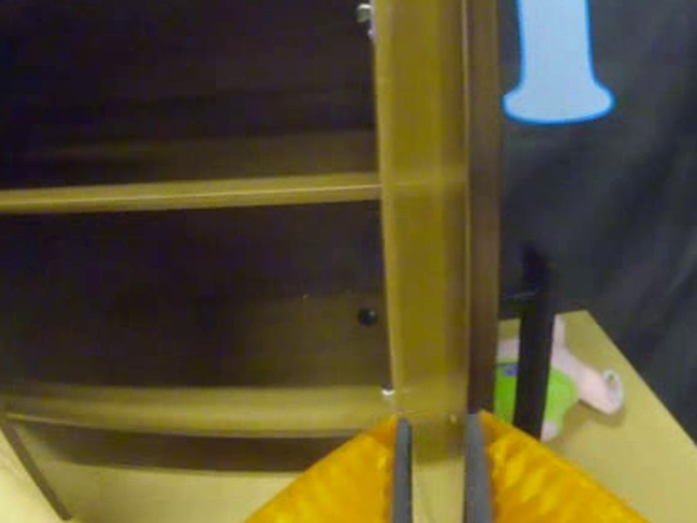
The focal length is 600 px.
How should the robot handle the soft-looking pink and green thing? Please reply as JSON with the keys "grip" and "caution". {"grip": "Close the fingers gently around its body", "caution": "Steer clear of the dark upright post in front of it"}
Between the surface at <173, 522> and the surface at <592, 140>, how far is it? around 82.2 centimetres
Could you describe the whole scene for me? A gripper with orange fingers is facing the edge of an open wooden unit with shelves that look empty. To the right, a pink and green item lies on a light wooden surface behind a dark post. A dark backdrop with a light blue shape on it hangs behind.
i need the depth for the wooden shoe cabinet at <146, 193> around 48.1 centimetres
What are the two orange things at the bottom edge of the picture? The gripper's fingers
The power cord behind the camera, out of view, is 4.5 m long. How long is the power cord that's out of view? The power cord is 4.5 m long.
